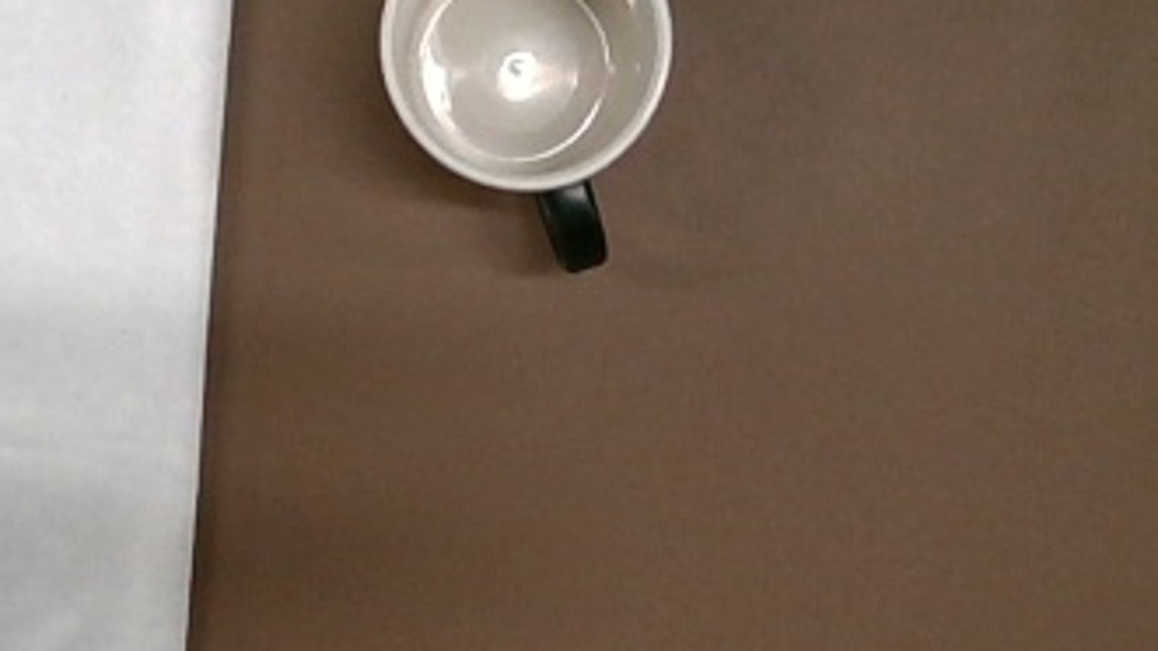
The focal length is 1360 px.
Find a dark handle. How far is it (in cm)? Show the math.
Pixel: (568, 211)
Edges: (563, 187), (583, 269)
Span in pixels = √((583 − 563)² + (269 − 187)²) = 84 px
Actual span ≈ 3.2 cm
Depth = focal length × actual span ÷ span in pixels = 1360 × 3.2 ÷ 84 = 51.8 cm
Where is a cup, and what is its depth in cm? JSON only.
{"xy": [523, 22], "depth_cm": 51.3}
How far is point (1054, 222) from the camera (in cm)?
52.2
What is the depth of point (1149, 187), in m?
0.52
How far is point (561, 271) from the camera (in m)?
0.53
